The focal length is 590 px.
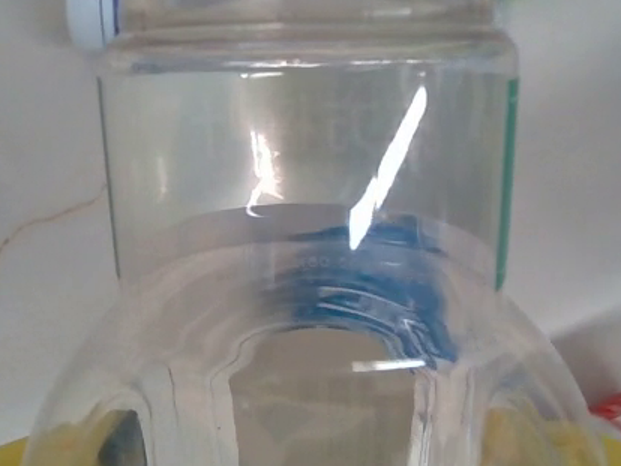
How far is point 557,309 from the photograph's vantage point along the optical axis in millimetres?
282

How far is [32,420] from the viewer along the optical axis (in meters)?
0.223

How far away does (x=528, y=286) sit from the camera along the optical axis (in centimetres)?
28.1

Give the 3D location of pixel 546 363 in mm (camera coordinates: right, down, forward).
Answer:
(108, 60, 272)

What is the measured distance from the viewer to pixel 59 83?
25.4cm

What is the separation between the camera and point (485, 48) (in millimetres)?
296

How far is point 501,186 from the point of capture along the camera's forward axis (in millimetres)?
289

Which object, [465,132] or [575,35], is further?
[575,35]

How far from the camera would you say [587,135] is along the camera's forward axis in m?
0.307

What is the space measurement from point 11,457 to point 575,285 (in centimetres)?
26.9

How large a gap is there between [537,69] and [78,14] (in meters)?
0.226

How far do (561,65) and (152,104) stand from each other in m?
0.214

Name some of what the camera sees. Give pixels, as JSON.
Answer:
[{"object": "clear plastic bottle", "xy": [314, 313]}]

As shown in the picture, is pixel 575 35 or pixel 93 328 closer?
pixel 93 328

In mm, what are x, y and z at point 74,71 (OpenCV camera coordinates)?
(-104, -72, 256)

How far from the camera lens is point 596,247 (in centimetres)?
29.4

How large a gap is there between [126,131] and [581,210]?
0.728 ft

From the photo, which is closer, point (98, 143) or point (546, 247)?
point (98, 143)
